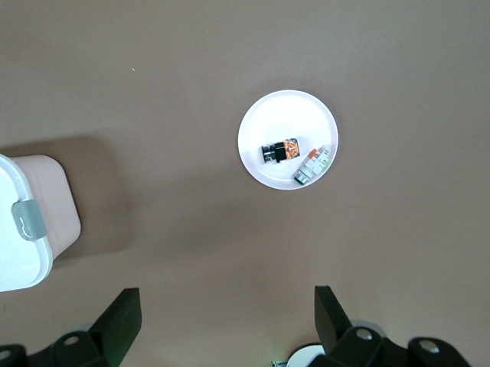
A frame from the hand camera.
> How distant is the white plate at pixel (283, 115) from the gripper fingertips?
Looks like 442 mm.
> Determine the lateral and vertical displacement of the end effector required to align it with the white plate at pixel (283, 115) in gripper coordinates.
Go 84 mm to the right and 144 mm up.
